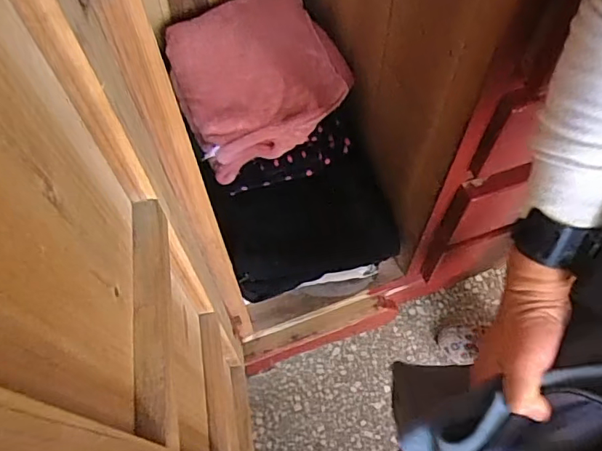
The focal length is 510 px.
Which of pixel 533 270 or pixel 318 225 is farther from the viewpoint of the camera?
pixel 318 225

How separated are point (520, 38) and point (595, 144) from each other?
0.149 metres

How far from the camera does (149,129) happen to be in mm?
384

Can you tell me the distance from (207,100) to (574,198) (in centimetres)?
57.9

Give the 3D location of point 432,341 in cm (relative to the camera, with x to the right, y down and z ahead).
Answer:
(27.4, 24.2, 106.2)

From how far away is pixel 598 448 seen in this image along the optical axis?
378 mm

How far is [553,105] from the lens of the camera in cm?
35.4

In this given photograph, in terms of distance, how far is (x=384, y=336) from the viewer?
1066 millimetres

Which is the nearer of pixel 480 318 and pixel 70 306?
pixel 70 306

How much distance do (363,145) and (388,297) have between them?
281 mm

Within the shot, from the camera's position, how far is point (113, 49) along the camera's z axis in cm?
31.3

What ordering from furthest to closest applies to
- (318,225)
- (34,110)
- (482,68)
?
(318,225) → (482,68) → (34,110)

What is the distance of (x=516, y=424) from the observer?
0.378 metres

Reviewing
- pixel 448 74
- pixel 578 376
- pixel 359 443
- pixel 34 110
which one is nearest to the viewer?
pixel 34 110

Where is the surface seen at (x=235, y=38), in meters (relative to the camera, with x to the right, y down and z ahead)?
(-0.103, -0.298, 0.819)

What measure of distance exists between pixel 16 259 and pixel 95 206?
103mm

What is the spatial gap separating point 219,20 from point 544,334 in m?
0.692

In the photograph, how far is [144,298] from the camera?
1.126 ft

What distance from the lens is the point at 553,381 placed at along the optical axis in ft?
1.234

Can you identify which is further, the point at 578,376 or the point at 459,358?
the point at 459,358

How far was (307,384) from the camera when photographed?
3.354 feet

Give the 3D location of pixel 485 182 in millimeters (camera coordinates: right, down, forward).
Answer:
(233, -54, 643)

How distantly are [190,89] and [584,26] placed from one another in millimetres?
600
